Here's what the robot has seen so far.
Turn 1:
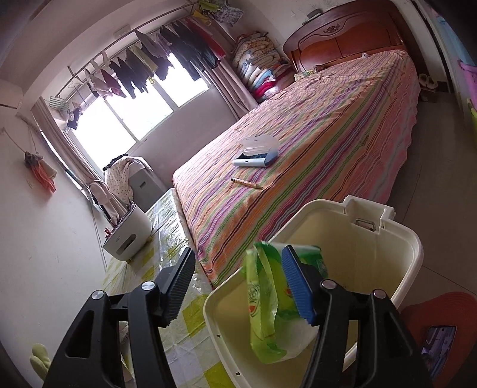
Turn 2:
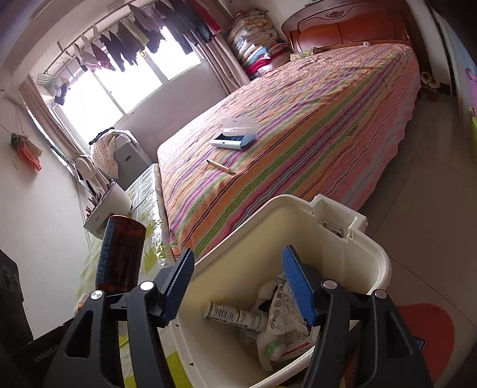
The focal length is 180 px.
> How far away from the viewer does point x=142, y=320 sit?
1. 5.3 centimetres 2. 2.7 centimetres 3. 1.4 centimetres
1
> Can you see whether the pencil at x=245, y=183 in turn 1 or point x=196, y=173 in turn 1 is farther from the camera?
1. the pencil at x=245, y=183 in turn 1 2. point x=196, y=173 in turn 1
2
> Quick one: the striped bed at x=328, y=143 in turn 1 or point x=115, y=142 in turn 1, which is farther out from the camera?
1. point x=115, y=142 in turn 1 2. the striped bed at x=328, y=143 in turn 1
1
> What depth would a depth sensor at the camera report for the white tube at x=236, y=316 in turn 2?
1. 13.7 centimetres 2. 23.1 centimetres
2
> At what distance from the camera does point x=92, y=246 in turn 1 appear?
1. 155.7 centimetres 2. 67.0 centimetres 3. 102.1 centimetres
3
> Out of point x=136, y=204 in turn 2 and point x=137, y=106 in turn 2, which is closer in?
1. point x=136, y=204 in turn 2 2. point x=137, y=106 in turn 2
1
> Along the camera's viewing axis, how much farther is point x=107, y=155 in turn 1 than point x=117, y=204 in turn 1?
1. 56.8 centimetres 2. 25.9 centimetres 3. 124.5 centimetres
1
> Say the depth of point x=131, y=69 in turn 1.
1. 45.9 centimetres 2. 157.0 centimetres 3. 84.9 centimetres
2
